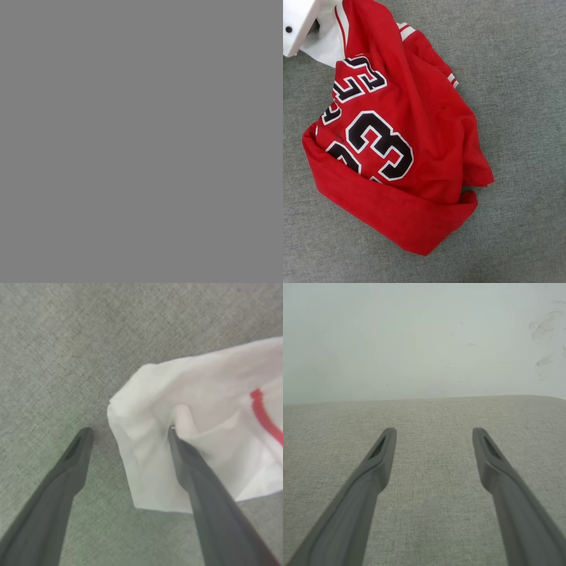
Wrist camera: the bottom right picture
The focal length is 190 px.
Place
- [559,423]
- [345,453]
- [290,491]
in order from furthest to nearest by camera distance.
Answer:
[559,423], [345,453], [290,491]

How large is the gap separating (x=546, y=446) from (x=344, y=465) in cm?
24.8

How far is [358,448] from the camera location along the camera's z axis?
0.774 feet

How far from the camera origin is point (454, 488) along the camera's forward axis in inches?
7.25

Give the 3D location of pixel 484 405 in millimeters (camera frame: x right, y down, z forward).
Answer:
(108, -35, 341)

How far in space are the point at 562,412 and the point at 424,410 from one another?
0.241 meters

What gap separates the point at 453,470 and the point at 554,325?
1.673 ft

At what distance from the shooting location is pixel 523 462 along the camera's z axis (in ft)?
0.701

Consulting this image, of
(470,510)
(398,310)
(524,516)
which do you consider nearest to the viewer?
(524,516)

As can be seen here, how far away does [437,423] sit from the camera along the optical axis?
11.14 inches

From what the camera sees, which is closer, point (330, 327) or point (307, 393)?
point (330, 327)

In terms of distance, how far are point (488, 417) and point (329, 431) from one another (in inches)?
9.42

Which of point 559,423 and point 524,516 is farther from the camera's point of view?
point 559,423

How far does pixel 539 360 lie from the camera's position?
51.6 cm

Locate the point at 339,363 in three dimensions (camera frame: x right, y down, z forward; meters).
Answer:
(-0.226, -0.163, 0.510)

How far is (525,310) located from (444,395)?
29.5 cm

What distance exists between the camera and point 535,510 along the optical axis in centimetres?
6.1

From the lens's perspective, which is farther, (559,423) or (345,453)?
(559,423)

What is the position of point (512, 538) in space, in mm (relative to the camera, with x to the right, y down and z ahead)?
(28, 37, 60)

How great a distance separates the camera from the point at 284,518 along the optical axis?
16.2 cm

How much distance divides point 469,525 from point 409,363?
1.458 feet

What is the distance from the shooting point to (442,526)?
0.504 ft

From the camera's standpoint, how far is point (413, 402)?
0.367 m
